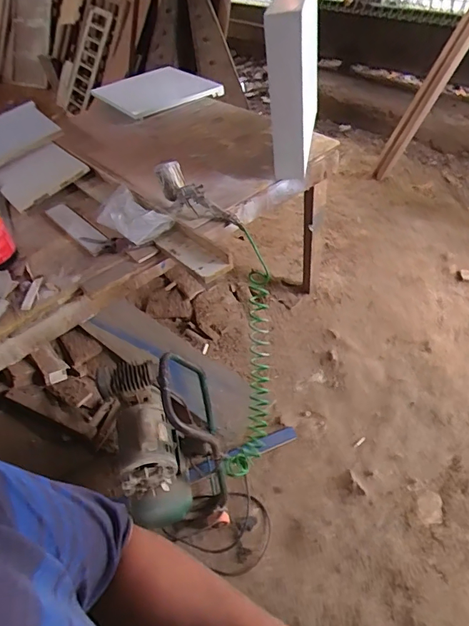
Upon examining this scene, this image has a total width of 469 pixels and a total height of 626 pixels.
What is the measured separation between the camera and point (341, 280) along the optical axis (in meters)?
2.146

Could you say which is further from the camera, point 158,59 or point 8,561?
point 158,59

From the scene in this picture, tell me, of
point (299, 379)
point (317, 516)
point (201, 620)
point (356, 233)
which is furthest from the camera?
point (356, 233)

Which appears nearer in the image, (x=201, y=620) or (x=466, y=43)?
(x=201, y=620)

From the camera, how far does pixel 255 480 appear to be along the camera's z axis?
1621mm

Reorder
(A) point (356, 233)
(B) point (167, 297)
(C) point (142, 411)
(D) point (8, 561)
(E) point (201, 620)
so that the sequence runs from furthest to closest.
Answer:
(A) point (356, 233) → (B) point (167, 297) → (C) point (142, 411) → (E) point (201, 620) → (D) point (8, 561)

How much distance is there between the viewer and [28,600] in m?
0.272

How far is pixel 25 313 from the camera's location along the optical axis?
1097 millimetres

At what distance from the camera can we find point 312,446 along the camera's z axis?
1.676 m

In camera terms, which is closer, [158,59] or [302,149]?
[302,149]

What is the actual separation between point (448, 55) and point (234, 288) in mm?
1506

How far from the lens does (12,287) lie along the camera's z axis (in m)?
1.189

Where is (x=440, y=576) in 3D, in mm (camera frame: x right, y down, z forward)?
(606, 776, 1317)

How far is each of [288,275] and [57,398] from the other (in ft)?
3.885

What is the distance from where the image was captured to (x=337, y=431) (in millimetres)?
1711

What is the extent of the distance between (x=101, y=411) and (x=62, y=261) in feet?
2.267

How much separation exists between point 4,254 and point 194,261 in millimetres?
551

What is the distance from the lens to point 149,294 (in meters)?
2.090

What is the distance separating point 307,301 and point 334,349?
0.895 feet

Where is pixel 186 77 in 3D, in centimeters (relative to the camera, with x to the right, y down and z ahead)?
(-22.3, -109.7, 206.0)

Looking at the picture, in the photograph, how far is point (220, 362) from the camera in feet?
6.306

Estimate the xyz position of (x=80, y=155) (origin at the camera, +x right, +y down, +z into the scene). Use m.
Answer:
(-0.547, -0.561, 1.572)

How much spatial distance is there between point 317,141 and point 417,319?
949 mm
